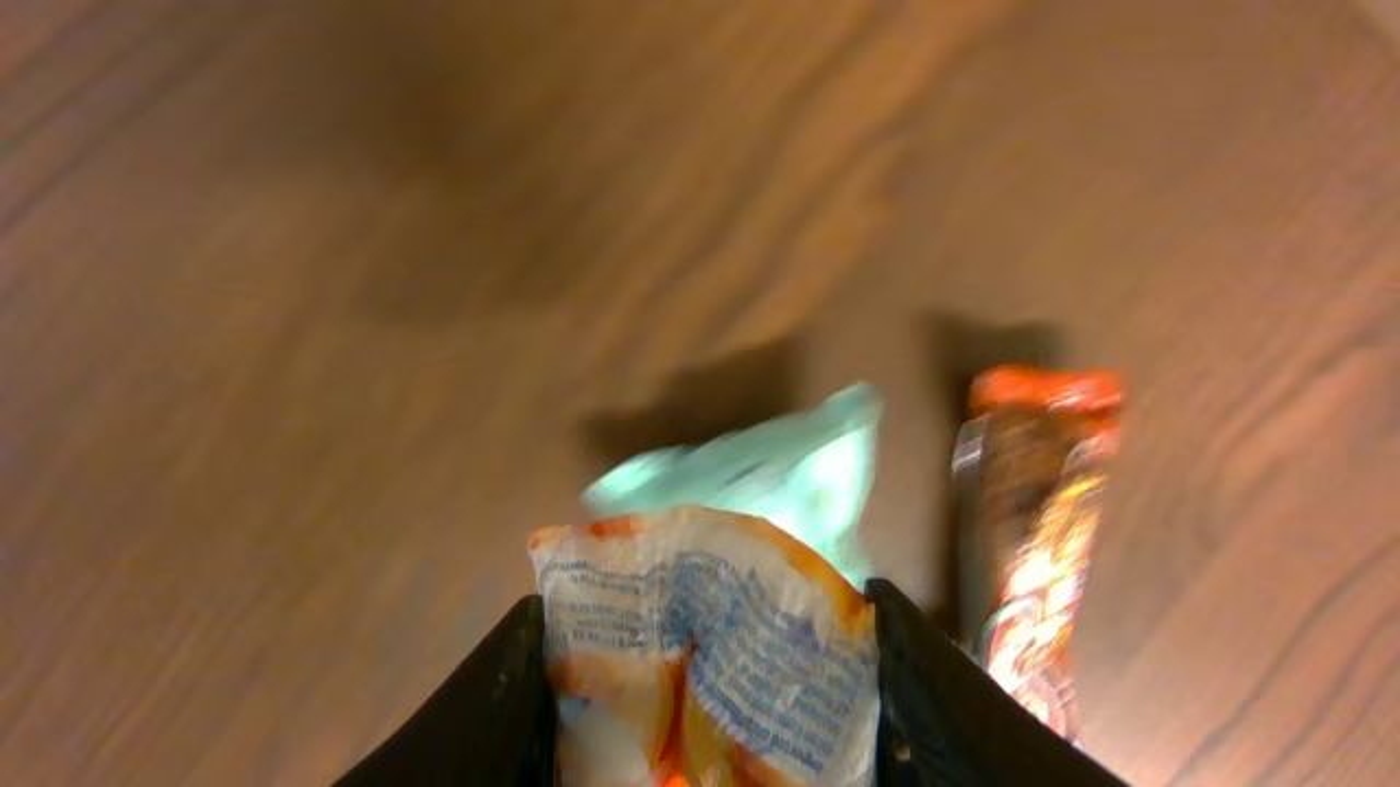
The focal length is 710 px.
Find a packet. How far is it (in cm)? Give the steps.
Pixel: (712, 654)
Edges: (545, 647), (876, 647)
Size in the image = 876 − 545 = 331 px
Physical size ≈ 3.8 cm
Depth = focal length × physical size / size in the image = 710 × 3.8 / 331 = 8.2 cm
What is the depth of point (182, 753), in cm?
22.6
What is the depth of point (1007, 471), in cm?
23.0
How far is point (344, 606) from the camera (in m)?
0.23
